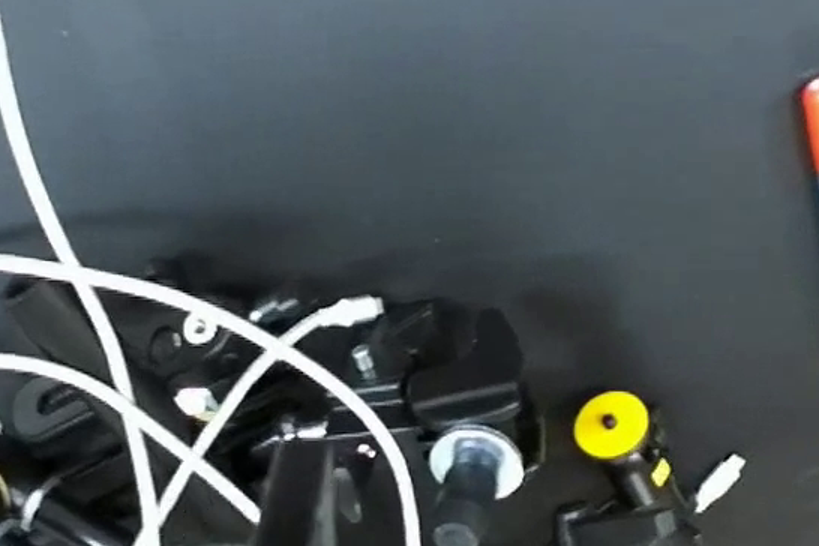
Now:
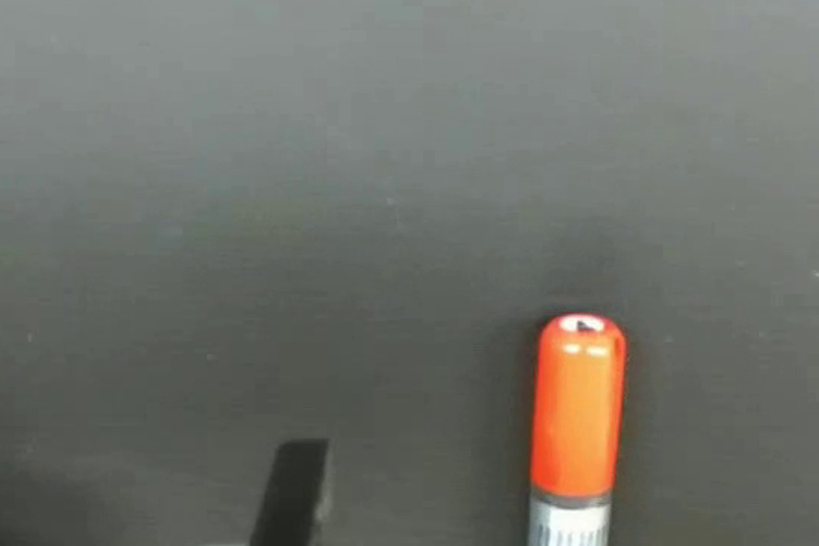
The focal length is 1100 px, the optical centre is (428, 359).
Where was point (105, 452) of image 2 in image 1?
[591, 234]
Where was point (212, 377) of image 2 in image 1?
[635, 177]
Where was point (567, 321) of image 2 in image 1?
[813, 84]
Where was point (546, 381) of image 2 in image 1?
[811, 118]
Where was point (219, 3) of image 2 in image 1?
out of view
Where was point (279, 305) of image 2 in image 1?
[660, 129]
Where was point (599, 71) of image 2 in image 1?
out of view
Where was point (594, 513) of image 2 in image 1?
out of view
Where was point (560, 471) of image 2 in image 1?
out of view
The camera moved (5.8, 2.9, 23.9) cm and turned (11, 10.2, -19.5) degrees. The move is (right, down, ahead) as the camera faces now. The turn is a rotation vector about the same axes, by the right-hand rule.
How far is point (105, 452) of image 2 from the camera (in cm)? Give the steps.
Same point in image 1: (591, 234)
Lens distortion: small
Corrected for the turn = (591, 234) rotated by (-11, -10.2, 19.5) degrees = (393, 471)
Disparity in x = 393 - 105 = 288 px
Pixels from centre = 393 - 428 = -35 px
Depth = (focal length * move right - pixels from centre * move ahead) / disparity = (1100 * 5.8 - (-35) * 23.9) / 288 = (6380 - (-836.5)) / 288 = 7216.5 / 288 = 25.1 cm
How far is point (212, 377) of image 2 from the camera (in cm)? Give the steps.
Same point in image 1: (635, 177)
Lens distortion: small
Corrected for the turn = (635, 177) rotated by (-11, -10.2, 19.5) degrees = (451, 432)
Disparity in x = 451 - 212 = 239 px
Pixels from centre = 451 - 428 = 23 px
Depth = (focal length * move right - pixels from centre * move ahead) / disparity = (1100 * 5.8 - 23 * 23.9) / 239 = (6380 - 549.7) / 239 = 5830.3 / 239 = 24.4 cm
